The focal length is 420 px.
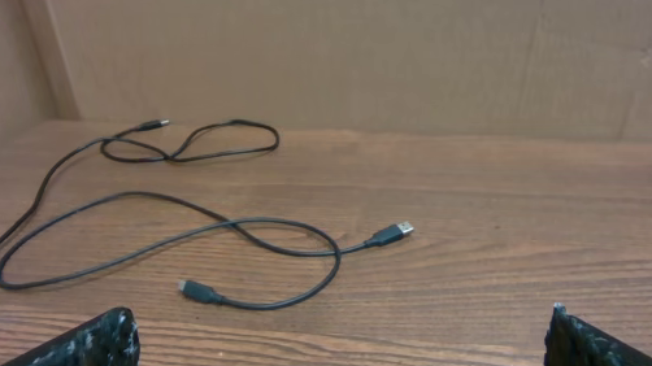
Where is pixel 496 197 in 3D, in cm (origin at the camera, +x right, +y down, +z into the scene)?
(18.6, 1.6, 45.0)

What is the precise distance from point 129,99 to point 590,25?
0.660 m

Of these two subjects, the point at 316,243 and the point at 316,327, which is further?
the point at 316,243

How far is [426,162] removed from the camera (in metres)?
0.526

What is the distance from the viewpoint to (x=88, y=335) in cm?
8.0

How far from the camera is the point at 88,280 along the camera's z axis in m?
0.364

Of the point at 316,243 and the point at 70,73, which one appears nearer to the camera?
the point at 316,243

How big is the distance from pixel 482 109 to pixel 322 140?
229mm

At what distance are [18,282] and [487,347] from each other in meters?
0.380

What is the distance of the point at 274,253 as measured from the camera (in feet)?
1.263

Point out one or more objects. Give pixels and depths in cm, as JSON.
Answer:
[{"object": "plain tan cardboard wall", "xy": [322, 27], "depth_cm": 56.8}]

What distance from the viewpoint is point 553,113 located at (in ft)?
1.868

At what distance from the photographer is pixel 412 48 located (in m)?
0.562

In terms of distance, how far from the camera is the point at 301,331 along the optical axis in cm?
30.6

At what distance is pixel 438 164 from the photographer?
522mm

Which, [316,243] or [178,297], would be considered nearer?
[178,297]

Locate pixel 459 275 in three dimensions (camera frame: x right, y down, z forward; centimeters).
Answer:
(11.2, 7.8, 34.8)

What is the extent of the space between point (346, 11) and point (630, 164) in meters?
0.410
